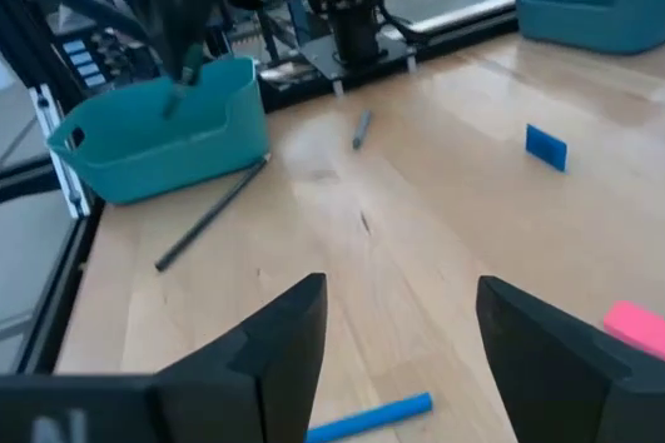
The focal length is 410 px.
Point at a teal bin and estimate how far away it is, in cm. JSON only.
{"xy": [128, 169], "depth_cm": 38.2}
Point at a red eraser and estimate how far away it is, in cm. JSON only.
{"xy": [651, 333], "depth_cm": 19.7}
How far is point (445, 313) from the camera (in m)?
0.237
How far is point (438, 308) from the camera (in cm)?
24.1
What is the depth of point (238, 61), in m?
0.468
